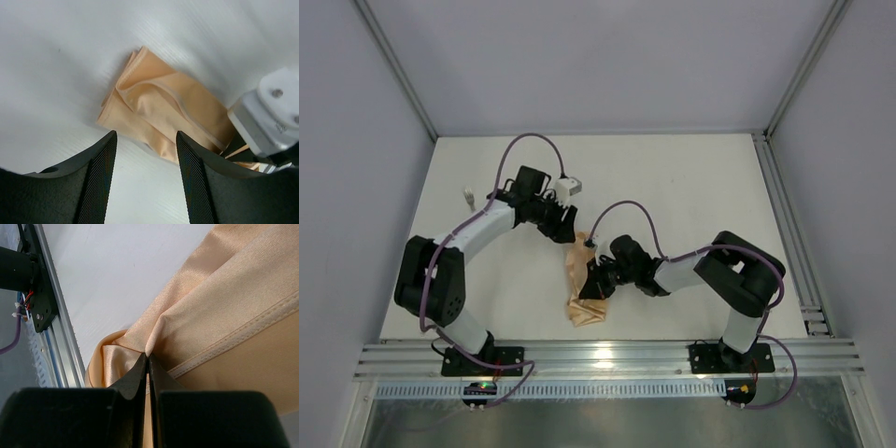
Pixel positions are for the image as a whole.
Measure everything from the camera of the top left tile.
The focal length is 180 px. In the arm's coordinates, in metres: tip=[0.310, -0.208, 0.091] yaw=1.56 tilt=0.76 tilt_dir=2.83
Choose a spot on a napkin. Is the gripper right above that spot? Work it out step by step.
Napkin: pixel (154, 102)
Spot straight below the gripper: (130, 119)
Error right in the image ≈ 0.028 m
Error up in the image ≈ 0.019 m
Image right, in the arm's axes = (cos(yaw), sin(yaw)) = (cos(1.56), sin(1.56)) = (0.011, 1.000)
Image up, in the arm's axes = (-sin(yaw), cos(yaw)) = (-1.000, 0.011)
Move = error right * image right + error up * image up = 0.028 * (0.011, 1.000) + 0.019 * (-1.000, 0.011) = (-0.019, 0.028) m
Goal = tip + move = (0.310, -0.208) + (-0.019, 0.028) = (0.291, -0.180) m
Distance to move = sqrt((-0.019)^2 + 0.028^2) = 0.034 m
Lined up (within 0.02 m)? 0.034 >= 0.02, so no
